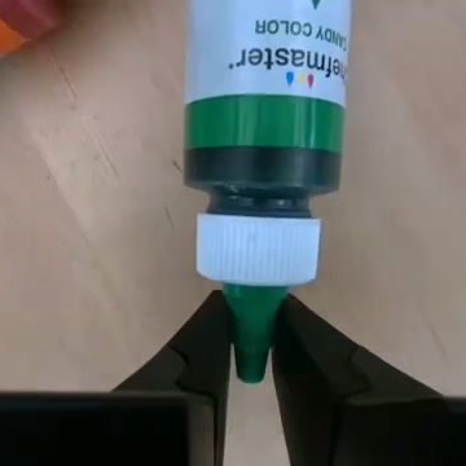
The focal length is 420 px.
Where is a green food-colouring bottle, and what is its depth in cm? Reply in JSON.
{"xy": [268, 44], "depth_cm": 8.0}
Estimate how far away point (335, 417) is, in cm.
6.1
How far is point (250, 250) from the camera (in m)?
0.088
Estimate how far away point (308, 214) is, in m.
0.093
